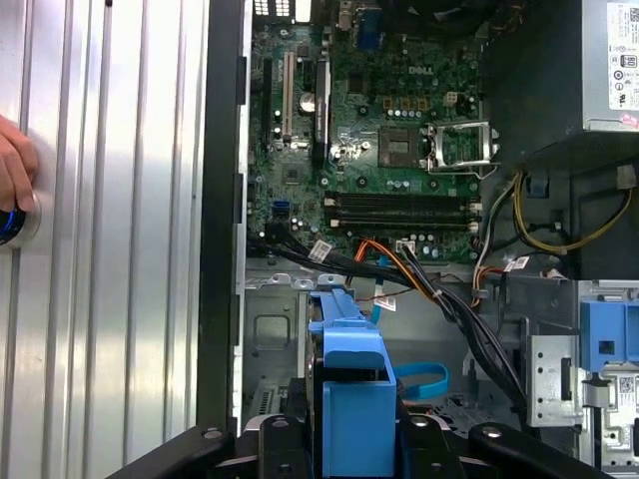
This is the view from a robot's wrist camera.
Find the distance between the blue carrier @ column 349, row 383 and the camera.
A) 5.4 cm B) 2.6 cm C) 11.6 cm D) 1.2 cm

C)

Estimate how far from the lens the spot at column 186, row 358 is.
A) 27.2 cm B) 41.0 cm C) 61.8 cm

B)

At what distance from the camera does the spot at column 453, row 396 appear?
A) 42.0 cm B) 24.4 cm

A)

camera to the spot at column 148, row 161 distance pls
A) 87.1 cm B) 41.6 cm

B)

What's the depth to the spot at column 598, row 276?
A) 22.7 cm B) 38.4 cm

B)

How far off is the spot at column 234, row 97 from whoever took this picture?
A) 24.6 cm B) 86.4 cm C) 56.8 cm D) 37.4 cm

A)

what depth is the spot at column 166, row 271 at
A) 41.3 cm B) 84.8 cm

A)

Is the spot at column 145, row 224 nearer than 100 cm to the camera or not?
A) No B) Yes

B)

